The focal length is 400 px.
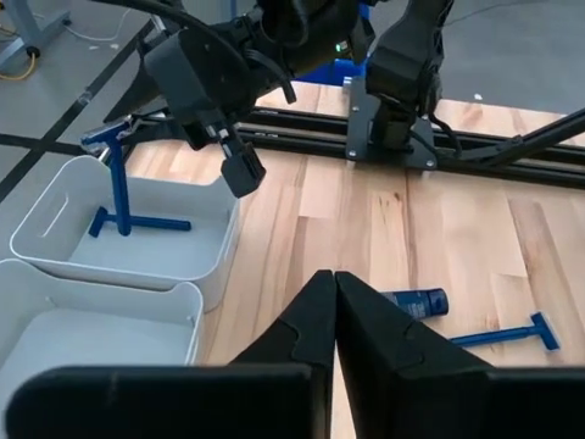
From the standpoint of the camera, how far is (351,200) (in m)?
0.515

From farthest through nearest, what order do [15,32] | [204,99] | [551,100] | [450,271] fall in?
[15,32], [551,100], [450,271], [204,99]

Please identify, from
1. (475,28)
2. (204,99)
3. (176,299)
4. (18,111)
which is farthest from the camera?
(475,28)

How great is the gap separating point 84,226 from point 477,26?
3.000 m

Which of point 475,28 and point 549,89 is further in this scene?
point 475,28

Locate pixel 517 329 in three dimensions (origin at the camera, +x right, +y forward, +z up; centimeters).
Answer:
(23.1, 39.7, -11.3)

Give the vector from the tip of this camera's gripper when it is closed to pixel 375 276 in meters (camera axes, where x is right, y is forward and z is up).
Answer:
(0.082, 0.334, -0.044)

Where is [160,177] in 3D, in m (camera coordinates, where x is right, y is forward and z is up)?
(-0.176, 0.528, 0.056)

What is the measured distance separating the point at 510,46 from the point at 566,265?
258.6 centimetres

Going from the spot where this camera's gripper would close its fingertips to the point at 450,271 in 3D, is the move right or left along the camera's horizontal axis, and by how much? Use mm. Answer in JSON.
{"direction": "right", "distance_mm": 170}

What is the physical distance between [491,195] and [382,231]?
0.570 ft

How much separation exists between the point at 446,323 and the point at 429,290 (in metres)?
0.040

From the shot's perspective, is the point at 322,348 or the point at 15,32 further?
the point at 15,32

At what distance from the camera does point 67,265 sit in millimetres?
348

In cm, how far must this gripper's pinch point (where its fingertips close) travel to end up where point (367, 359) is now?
3.8

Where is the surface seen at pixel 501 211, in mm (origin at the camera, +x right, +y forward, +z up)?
(276, 513, 10)

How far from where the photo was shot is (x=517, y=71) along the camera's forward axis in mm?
2319

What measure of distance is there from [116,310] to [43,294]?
6.9 centimetres

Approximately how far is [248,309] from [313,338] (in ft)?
1.167

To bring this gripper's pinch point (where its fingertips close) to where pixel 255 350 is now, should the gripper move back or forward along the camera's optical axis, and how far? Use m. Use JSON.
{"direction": "back", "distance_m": 0.045}

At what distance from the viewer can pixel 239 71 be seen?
0.277 metres

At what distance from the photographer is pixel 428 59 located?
1.447 feet

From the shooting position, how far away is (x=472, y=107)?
0.658m

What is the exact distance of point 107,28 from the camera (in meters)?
2.426

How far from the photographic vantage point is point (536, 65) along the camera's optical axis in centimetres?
237.0

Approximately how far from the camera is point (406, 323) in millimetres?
72

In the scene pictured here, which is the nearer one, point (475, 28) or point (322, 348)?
point (322, 348)
